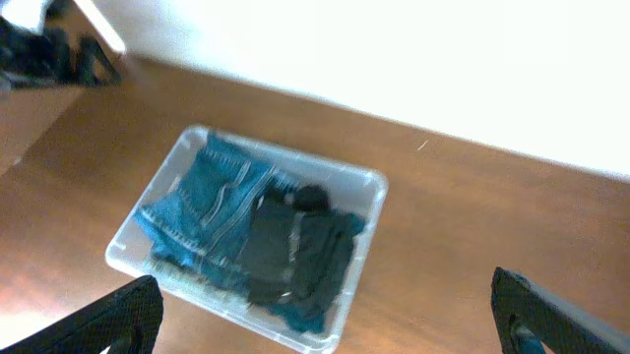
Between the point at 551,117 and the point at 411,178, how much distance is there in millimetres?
264

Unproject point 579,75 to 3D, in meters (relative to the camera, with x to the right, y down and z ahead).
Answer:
(0.409, -0.154, 0.484)

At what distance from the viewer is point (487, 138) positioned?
663 millimetres

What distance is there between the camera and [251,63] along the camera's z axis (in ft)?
2.576

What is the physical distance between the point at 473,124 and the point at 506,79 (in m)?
0.124

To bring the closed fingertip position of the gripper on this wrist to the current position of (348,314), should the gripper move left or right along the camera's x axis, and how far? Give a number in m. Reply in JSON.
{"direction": "right", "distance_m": 0.063}

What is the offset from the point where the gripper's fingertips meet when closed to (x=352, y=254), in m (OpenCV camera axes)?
(0.061, 0.082, 0.381)

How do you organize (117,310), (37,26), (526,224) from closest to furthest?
(117,310)
(37,26)
(526,224)

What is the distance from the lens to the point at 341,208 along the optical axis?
629 millimetres

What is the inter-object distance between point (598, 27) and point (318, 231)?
469 millimetres

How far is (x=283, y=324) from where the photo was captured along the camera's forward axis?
0.520 m

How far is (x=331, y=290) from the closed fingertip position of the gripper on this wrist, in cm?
37.6

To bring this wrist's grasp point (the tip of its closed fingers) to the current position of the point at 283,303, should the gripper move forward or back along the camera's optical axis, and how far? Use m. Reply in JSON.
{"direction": "forward", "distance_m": 0.372}

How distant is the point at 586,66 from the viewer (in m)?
0.471

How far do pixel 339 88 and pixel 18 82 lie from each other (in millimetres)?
550

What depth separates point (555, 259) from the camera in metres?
0.548

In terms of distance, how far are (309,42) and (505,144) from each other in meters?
0.456

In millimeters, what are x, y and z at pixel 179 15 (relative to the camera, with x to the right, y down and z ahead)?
(-313, -380, 749)

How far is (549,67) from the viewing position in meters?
0.492

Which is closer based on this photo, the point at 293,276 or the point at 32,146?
the point at 293,276

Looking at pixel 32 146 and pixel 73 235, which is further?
pixel 32 146

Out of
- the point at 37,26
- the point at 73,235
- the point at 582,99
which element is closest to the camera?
the point at 37,26

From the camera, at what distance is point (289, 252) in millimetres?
461

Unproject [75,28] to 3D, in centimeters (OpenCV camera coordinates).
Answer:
(-63.6, -39.7, 84.9)

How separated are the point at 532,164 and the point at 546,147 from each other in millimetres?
42

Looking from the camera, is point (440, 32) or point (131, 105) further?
point (131, 105)

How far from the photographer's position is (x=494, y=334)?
8.3cm
